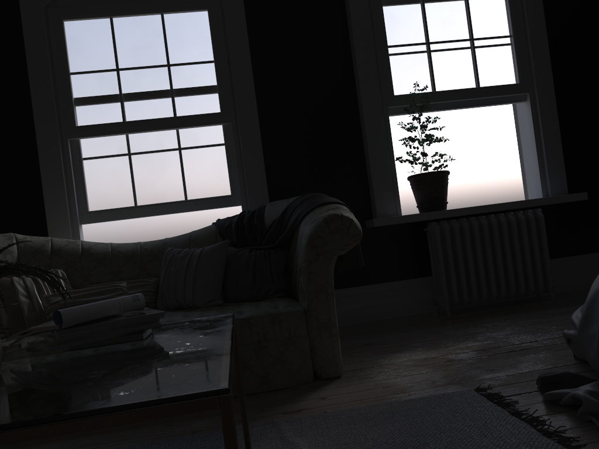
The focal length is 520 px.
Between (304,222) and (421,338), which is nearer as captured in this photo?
(304,222)

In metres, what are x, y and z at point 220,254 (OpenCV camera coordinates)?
(-0.54, 0.13, 3.53)

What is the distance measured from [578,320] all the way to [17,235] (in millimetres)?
3626

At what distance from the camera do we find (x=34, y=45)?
14.1 ft

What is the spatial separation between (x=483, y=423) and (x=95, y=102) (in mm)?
3875

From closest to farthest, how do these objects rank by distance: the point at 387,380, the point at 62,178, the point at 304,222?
1. the point at 387,380
2. the point at 304,222
3. the point at 62,178

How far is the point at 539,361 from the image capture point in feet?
9.16

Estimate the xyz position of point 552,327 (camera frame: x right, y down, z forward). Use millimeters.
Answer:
(1739, 634, 3564)

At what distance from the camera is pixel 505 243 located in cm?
449

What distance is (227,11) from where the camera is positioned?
449 centimetres

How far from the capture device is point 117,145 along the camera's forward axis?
4456 mm

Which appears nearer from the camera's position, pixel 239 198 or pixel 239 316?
pixel 239 316

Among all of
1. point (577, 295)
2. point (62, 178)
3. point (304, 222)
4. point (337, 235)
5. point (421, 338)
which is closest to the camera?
point (337, 235)

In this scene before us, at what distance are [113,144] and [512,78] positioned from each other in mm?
3672

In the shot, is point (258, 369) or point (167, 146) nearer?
point (258, 369)

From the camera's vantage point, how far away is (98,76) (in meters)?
4.40

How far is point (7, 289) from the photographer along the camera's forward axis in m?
3.32

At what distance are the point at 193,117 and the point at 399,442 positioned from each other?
3332mm

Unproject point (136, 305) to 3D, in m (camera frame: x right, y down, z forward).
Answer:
(-0.54, 0.23, 1.71)

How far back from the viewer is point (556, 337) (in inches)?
129

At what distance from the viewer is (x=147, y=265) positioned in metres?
3.82

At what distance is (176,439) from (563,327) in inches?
104

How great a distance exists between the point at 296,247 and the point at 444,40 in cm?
267
